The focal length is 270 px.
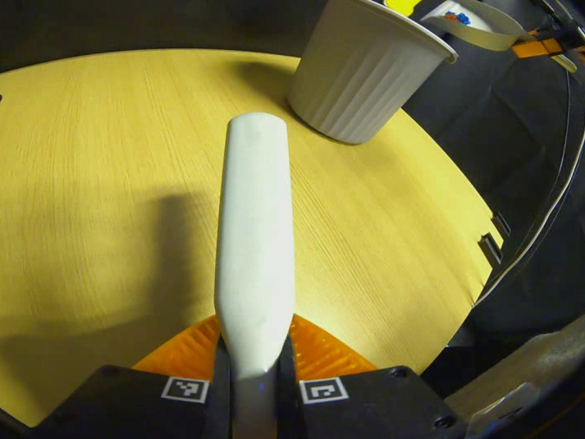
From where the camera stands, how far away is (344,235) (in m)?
0.308

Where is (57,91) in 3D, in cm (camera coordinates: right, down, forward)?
(-33.4, -20.6, 22.0)

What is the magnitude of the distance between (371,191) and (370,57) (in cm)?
21.8

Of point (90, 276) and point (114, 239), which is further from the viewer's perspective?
point (114, 239)

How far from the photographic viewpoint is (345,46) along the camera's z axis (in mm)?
279

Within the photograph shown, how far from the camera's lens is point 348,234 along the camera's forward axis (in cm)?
31.2

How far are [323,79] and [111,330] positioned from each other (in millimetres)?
423

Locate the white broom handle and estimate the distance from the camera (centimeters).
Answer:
(253, 223), 10.9 centimeters

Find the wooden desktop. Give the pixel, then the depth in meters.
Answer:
(71, 207), 0.179 meters

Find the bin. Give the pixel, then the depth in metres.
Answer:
(363,71), 0.298 metres

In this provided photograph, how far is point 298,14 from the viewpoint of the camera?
39.4 cm

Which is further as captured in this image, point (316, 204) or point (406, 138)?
point (406, 138)

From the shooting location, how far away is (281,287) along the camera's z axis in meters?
0.103

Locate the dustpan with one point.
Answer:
(473, 22)

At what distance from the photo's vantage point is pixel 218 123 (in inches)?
12.48

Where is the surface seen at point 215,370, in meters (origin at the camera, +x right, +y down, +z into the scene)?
(-0.025, 0.064, 0.079)

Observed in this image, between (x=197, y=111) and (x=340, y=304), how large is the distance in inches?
12.86

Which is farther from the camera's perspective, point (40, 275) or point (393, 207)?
point (393, 207)

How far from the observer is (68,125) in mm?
210

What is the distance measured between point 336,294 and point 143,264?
0.188 m

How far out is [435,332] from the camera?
293 mm
